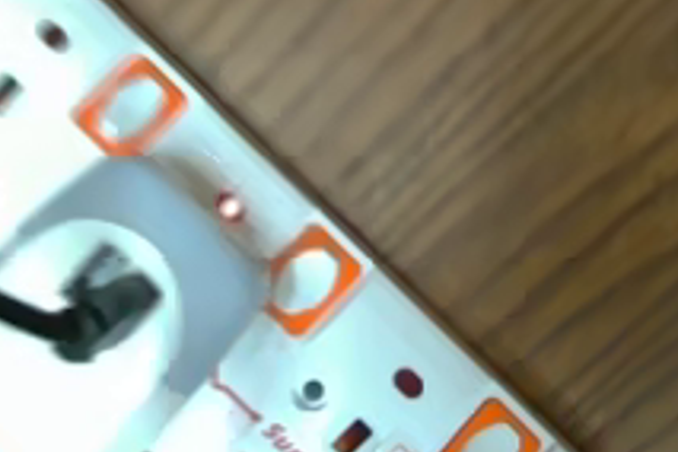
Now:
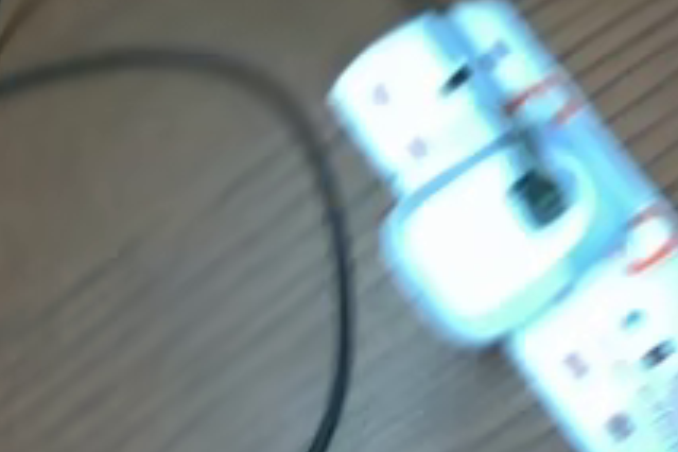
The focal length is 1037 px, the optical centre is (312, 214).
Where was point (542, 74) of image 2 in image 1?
[122, 61]
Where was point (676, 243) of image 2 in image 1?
[352, 274]
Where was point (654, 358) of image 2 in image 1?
[346, 445]
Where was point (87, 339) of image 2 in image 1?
out of view
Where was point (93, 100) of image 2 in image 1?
out of view
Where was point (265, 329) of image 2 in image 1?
out of view
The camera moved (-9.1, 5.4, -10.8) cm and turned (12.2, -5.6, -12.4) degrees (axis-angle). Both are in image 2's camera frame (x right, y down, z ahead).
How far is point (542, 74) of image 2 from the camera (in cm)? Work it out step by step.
Match in image 1: (122, 61)
Lens distortion: small
Corrected for the turn = (122, 61) rotated by (-12.2, 5.6, 12.4) degrees = (239, 256)
Shift in x = 239 - 542 = -303 px
Pixels from centre = 239 - 312 = -73 px
Depth = (focal length · move right - pixels from centre · move ahead) / shift = (1037 · (-9.1) - (-73) · (-10.8)) / (-303) = (-9436.7 - 788.4) / (-303) = -10225.1 / (-303) = 33.7 cm
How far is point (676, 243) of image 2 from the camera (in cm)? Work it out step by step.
Match in image 1: (352, 274)
Lens distortion: small
Corrected for the turn = (352, 274) rotated by (-12.2, 5.6, 12.4) degrees = (418, 521)
Shift in y = 521 - 243 = 278 px
Pixels from centre = 521 - 214 = 307 px
Depth = (focal length · move down - pixels from centre · move ahead) / shift = (1037 · 5.4 - 307 · (-10.8)) / 278 = (5599.8 - (-3315.6)) / 278 = 8915.4 / 278 = 32.1 cm
